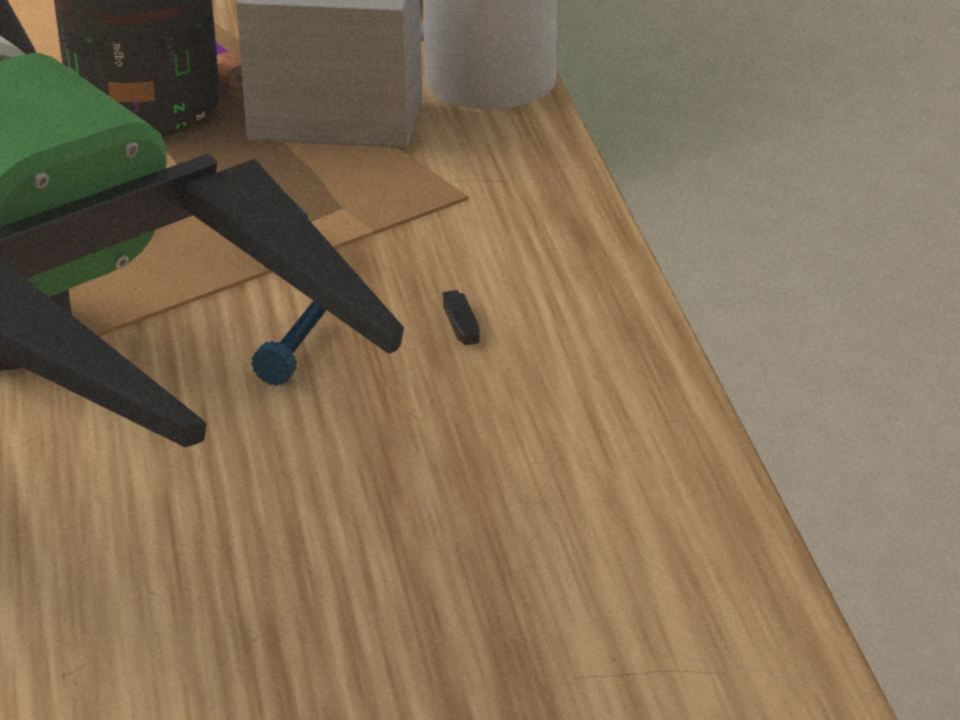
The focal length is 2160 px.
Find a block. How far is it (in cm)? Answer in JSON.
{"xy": [331, 70], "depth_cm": 111.2}
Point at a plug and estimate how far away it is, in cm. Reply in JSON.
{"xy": [461, 317], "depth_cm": 98.8}
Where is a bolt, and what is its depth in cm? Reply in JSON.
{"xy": [280, 354], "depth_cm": 94.7}
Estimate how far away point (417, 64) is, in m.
1.152
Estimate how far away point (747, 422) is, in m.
2.328
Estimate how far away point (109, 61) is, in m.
1.113
